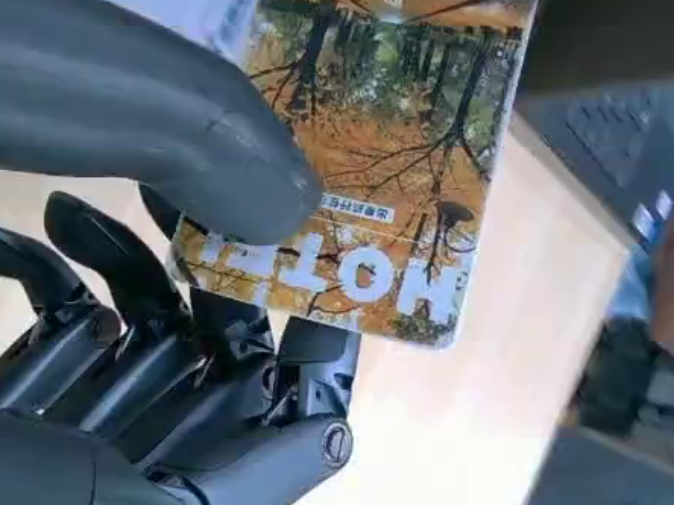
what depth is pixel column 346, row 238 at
5 inches.
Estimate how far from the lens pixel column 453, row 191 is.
5 inches.
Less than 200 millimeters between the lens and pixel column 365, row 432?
No.
